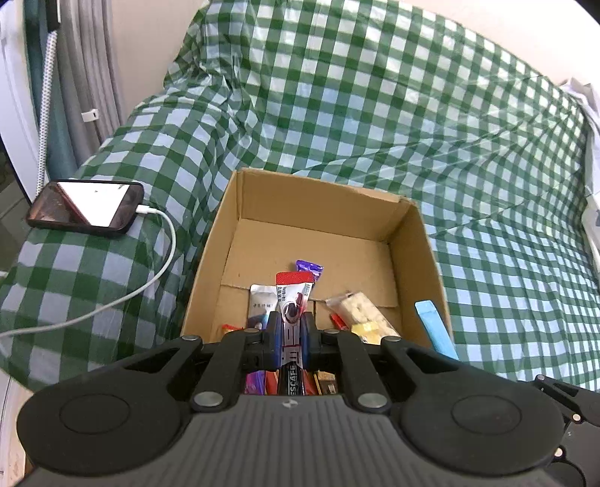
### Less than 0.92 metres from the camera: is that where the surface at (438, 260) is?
Yes

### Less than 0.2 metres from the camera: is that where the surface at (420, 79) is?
No

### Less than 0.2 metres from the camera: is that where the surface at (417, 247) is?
No

